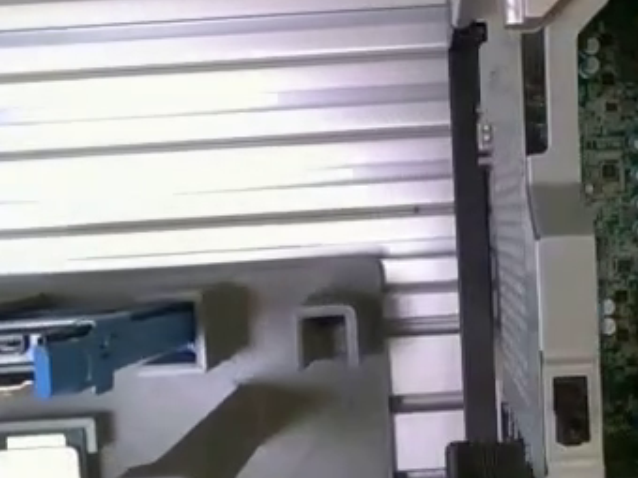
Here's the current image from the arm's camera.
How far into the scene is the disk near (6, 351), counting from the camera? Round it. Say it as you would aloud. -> twenty-four centimetres
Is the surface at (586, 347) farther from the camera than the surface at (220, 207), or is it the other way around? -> the surface at (220, 207)
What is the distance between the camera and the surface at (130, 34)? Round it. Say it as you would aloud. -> thirty-nine centimetres
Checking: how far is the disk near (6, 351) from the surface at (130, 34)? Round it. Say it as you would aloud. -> twenty-one centimetres
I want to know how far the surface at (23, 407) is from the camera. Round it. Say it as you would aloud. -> thirty-nine centimetres
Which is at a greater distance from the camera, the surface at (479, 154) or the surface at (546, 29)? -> the surface at (479, 154)
